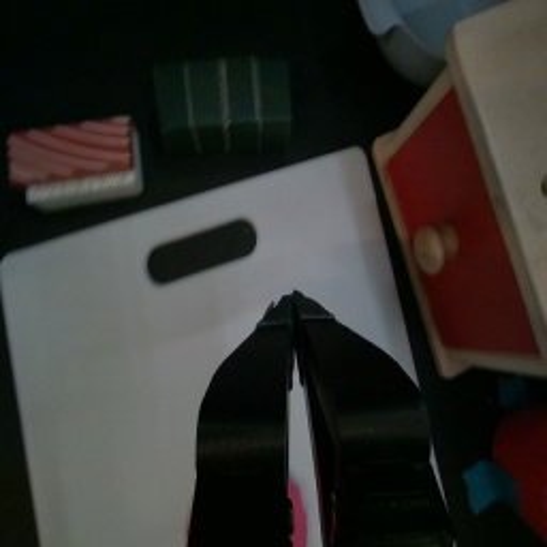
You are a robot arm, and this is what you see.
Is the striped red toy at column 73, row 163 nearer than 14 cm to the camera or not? No.
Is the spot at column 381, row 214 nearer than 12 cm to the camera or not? No.
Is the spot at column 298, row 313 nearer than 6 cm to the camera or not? No.
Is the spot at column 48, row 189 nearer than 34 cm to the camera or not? Yes.
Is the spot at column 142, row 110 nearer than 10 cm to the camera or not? No.
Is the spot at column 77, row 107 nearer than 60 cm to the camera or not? Yes.
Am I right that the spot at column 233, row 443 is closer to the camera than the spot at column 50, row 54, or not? Yes.
